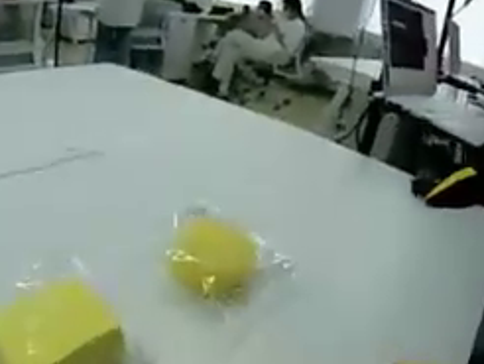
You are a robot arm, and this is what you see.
narrower than 2 inches, the round yellow silicone block at (x=215, y=252)?
(A) Yes (B) No
Answer:
(B) No
What's the camera's distance to the round yellow silicone block at (x=215, y=252)?
(A) 24.3 inches (B) 39.9 inches (C) 14.9 inches
Answer:
(C) 14.9 inches
Give the depth of the square yellow silicone block at (x=61, y=331) relative to the camera.
(A) 16.8 inches (B) 10.1 inches
Answer:
(B) 10.1 inches
